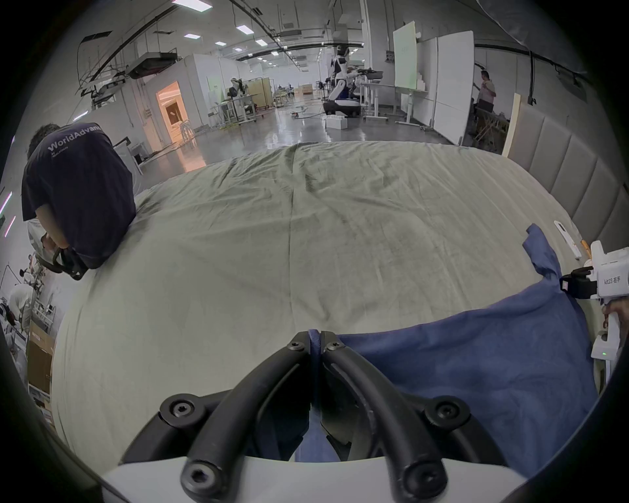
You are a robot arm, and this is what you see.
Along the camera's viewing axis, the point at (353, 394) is 5.9 cm out.
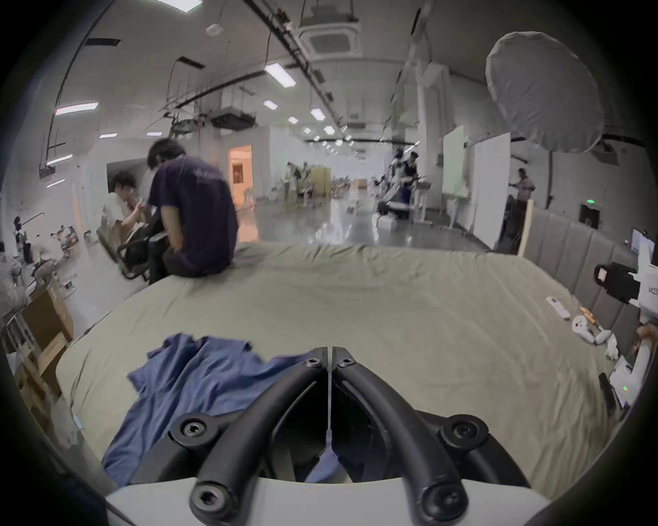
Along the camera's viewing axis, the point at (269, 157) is 589.1 cm out.
